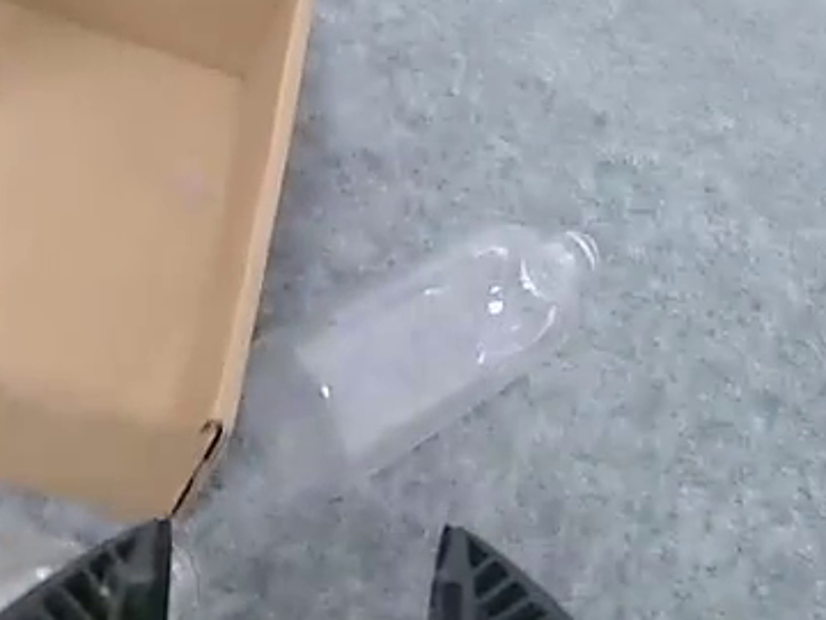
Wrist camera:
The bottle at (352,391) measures 4.4 centimetres across.
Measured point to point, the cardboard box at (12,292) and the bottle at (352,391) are 9.3 centimetres apart.
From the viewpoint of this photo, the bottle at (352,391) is 27.6 centimetres away.
